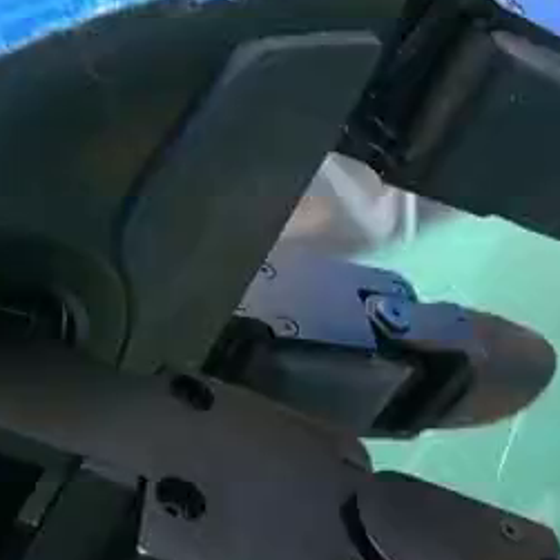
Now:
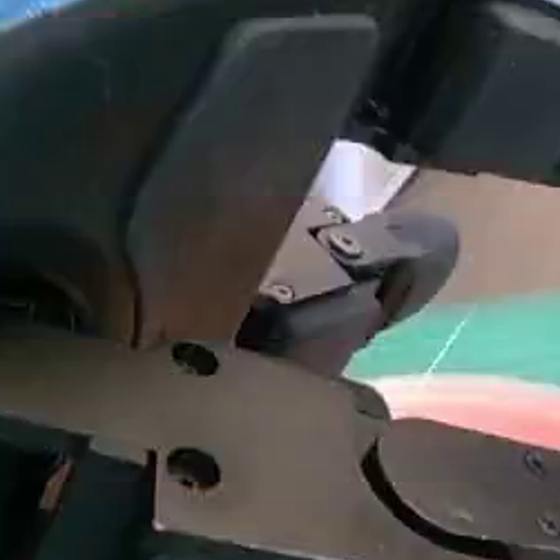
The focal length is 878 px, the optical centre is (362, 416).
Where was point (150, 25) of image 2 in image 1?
on the gripper
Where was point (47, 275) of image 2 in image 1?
on the gripper
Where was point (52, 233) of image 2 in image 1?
on the gripper
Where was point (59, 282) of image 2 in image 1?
on the gripper
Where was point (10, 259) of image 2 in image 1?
on the gripper
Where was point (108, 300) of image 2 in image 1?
on the gripper
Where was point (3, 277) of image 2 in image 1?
on the gripper
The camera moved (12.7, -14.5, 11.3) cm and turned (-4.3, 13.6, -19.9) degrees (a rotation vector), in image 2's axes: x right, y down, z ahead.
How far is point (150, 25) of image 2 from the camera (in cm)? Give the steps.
Match in image 1: it moves with the camera, so can't triangulate
Estimated depth ≈ 5.6 cm
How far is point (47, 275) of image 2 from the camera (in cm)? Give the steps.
Match in image 1: it moves with the camera, so can't triangulate
Estimated depth ≈ 6.6 cm
